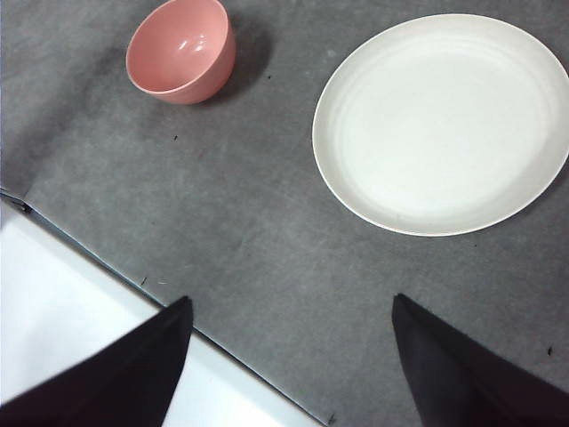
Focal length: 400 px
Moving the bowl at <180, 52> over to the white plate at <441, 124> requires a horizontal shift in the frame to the right.
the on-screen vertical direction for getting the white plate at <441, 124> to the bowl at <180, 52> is up
